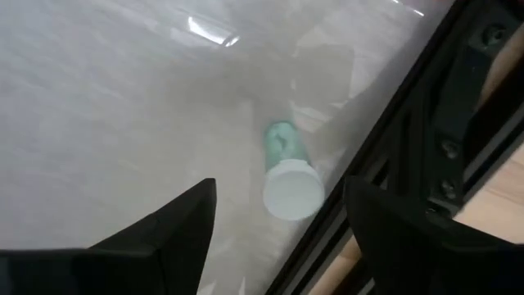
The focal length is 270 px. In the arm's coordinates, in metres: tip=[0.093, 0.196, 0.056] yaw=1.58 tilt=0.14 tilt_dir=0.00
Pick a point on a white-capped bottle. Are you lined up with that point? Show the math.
White-capped bottle: pixel (288, 177)
Where the gripper would land: (286, 191)
Offset right in the image ~ 0.000 m
Offset up in the image ~ 0.009 m
Image right, in the arm's axes = (cos(yaw), sin(yaw)) = (cos(1.58), sin(1.58)) = (-0.009, 1.000)
Image up, in the arm's axes = (-sin(yaw), cos(yaw)) = (-1.000, -0.009)
Move = offset right * image right + offset up * image up = 0.000 * (-0.009, 1.000) + 0.009 * (-1.000, -0.009) = (-0.009, 0.000) m
Goal = tip + move = (0.093, 0.196) + (-0.009, 0.000) = (0.084, 0.196) m
Distance to move = sqrt((-0.009)**2 + 0.000**2) = 0.009 m
Lined up (within 0.02 m)? 0.009 < 0.02, so yes
